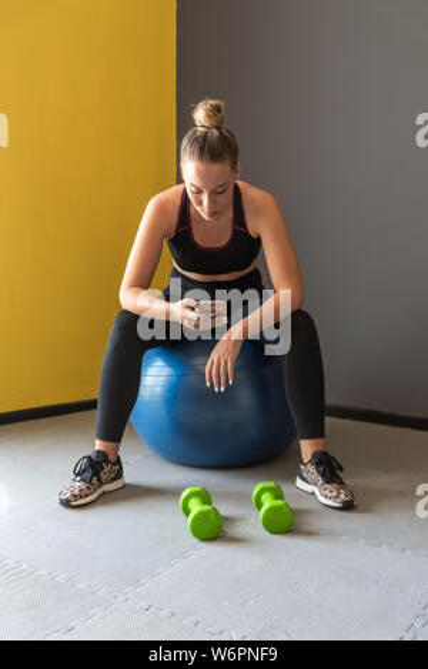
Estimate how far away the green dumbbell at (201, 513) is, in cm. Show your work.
Edge pixels: (190, 486), (211, 540)
Physical size: about 14.1 cm
Apparent size = sqrt((211 - 190)^2 + (540 - 486)^2) = 58 px
Focal length: about 660 px
Distance from the camera = focal length * physical size / apparent size = 660 * 14.1 / 58 = 160.4 cm
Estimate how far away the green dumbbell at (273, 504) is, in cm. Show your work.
Edge pixels: (263, 481), (283, 534)
Physical size: about 14.0 cm
Apparent size = sqrt((283 - 263)^2 + (534 - 481)^2) = 57 px
Distance from the camera = focal length * physical size / apparent size = 660 * 14.0 / 57 = 162.1 cm
